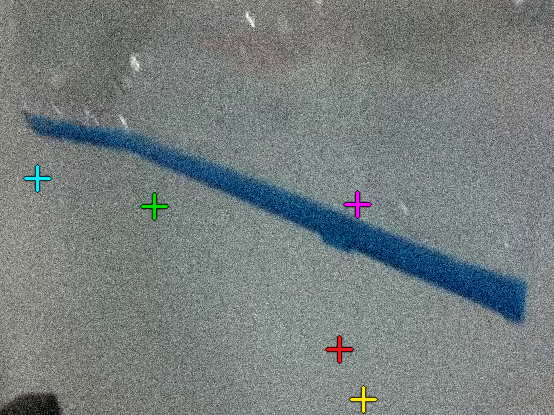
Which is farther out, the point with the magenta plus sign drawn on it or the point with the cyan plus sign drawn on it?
point with the cyan plus sign drawn on it
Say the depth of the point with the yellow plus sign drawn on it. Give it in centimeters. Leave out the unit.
35.4
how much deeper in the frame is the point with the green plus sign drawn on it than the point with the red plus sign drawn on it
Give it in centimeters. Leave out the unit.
10.9
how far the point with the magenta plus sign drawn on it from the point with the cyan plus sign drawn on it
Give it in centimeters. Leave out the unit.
32.5
